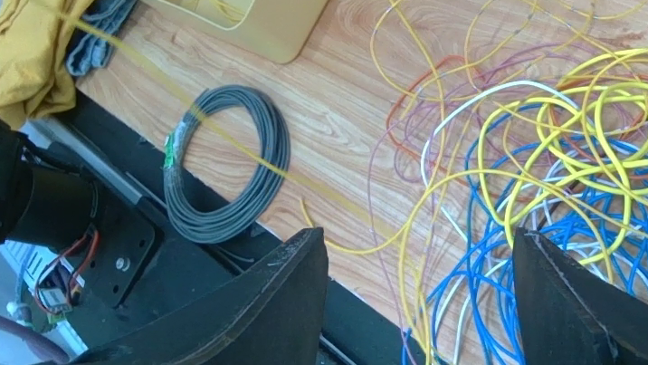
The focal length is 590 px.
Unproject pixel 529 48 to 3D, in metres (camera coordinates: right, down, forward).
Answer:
(0.123, -0.080, 0.333)

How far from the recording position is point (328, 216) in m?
0.39

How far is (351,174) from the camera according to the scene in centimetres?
38.7

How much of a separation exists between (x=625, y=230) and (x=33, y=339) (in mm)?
474

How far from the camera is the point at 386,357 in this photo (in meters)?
0.34

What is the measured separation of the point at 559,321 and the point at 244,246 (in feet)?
1.18

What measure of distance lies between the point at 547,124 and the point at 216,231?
252mm

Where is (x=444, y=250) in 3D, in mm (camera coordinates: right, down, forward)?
(70, 39, 331)

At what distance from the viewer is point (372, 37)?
0.41 metres

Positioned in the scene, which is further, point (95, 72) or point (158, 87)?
point (95, 72)

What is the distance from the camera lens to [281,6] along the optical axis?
1.363 feet

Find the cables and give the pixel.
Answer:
(637, 151)

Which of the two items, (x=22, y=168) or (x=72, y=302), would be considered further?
(x=72, y=302)

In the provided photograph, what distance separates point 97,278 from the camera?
0.50 meters

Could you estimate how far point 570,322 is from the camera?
0.278ft

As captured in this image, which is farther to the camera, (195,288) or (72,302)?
(72,302)

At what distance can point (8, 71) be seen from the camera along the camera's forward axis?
621 millimetres

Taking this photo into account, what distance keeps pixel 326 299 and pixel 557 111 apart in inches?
7.23
